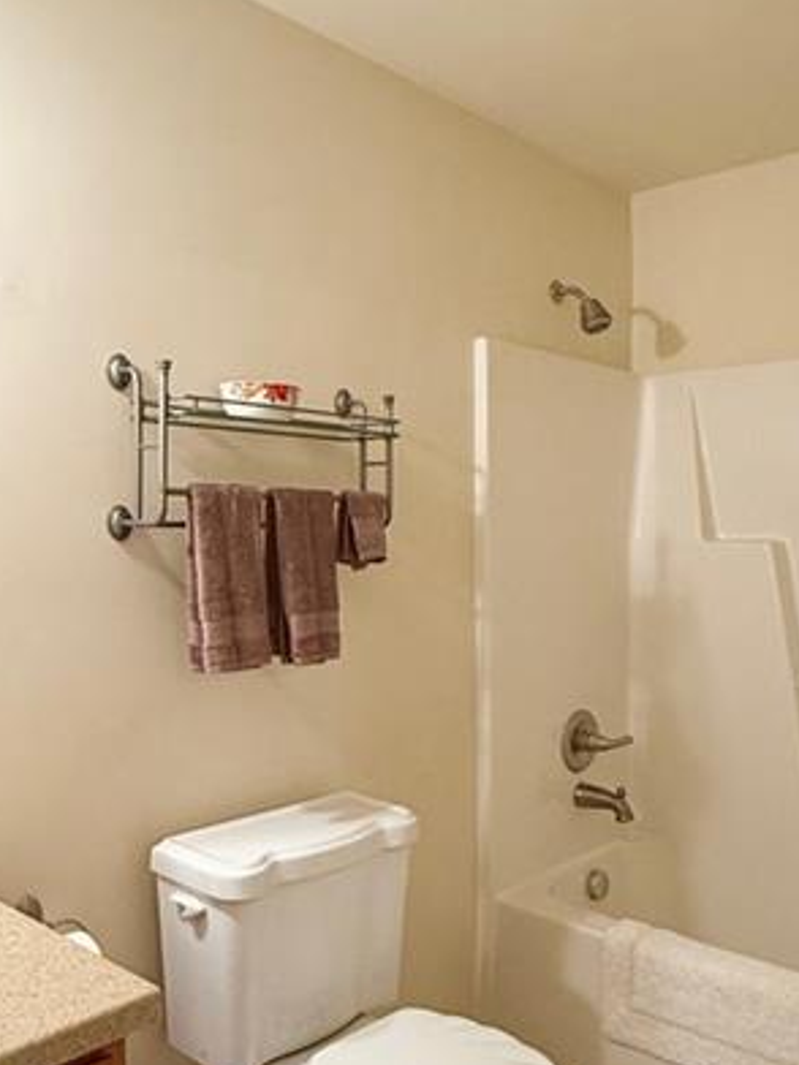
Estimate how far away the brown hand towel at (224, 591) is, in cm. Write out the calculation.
Opposite edges: (223, 484), (231, 673)
Physical span ≈ 34.0 cm
Span in the image = √((231 - 223)² + (673 - 484)²) = 189 px
Focal length ≈ 940 px
Distance from the camera = focal length × physical span / span in the image = 940 × 34.0 / 189 = 169.1 cm
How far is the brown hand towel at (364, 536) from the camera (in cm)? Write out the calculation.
Opposite edges: (362, 490), (362, 571)
Physical span ≈ 16.6 cm
Span in the image = 571 - 490 = 81 px
Distance from the camera = focal length × physical span / span in the image = 940 × 16.6 / 81 = 192.6 cm
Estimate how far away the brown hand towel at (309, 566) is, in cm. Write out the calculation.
Opposite edges: (304, 489), (306, 666)
Physical span ≈ 33.8 cm
Span in the image = √((306 - 304)² + (666 - 489)²) = 177 px
Distance from the camera = focal length × physical span / span in the image = 940 × 33.8 / 177 = 179.5 cm
